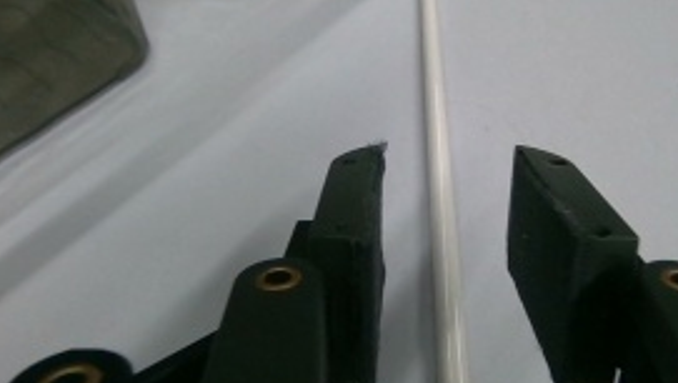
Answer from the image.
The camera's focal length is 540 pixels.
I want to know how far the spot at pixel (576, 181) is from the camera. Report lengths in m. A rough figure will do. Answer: 0.08 meters
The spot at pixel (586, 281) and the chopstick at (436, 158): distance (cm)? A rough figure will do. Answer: 8 centimeters
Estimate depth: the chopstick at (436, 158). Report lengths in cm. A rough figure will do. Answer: 15 centimeters
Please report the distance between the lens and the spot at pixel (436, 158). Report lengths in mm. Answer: 149 millimeters
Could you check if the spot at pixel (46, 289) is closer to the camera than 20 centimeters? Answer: yes
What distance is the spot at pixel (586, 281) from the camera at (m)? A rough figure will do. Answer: 0.07 meters
